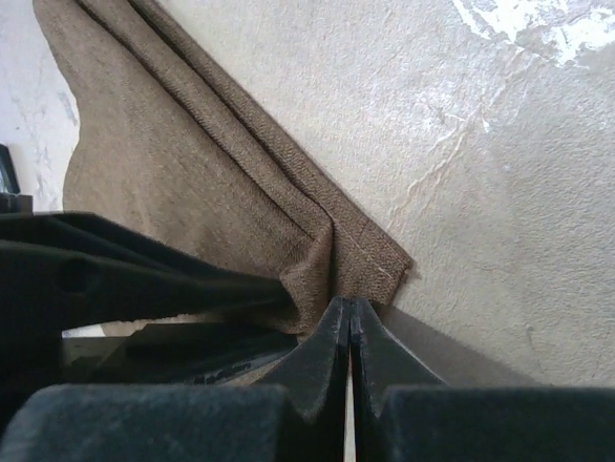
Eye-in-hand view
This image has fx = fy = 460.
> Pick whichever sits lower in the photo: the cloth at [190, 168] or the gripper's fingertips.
The gripper's fingertips are lower in the photo.
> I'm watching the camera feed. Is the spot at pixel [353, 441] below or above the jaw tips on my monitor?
The spot at pixel [353, 441] appears below the jaw tips in the image.
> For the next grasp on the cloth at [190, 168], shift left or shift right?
From what I can see, left.
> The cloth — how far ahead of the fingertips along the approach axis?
About 7.6 centimeters along the axis.
